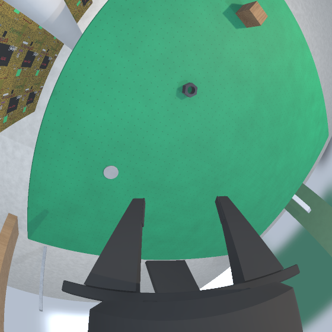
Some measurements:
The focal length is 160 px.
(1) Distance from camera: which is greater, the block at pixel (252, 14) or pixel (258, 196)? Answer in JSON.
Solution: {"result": "pixel (258, 196)"}
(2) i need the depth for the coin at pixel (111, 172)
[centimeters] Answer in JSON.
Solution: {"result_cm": 24.7}
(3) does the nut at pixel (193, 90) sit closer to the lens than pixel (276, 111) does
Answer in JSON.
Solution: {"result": true}
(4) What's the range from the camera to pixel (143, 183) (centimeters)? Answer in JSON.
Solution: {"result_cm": 28.1}
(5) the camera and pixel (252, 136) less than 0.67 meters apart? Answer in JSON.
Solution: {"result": true}
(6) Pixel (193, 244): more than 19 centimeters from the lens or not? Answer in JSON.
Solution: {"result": true}
